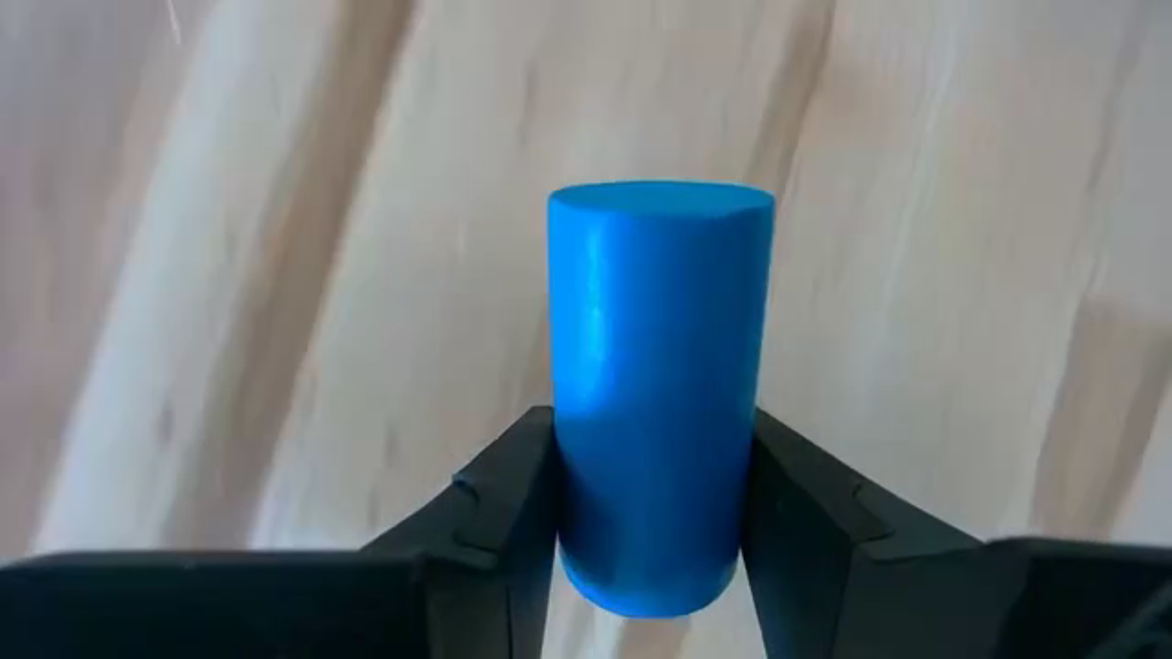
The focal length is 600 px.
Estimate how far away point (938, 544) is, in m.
0.062
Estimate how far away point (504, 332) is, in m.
0.143
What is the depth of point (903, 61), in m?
0.151
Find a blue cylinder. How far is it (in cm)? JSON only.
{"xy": [656, 240], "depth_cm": 7.1}
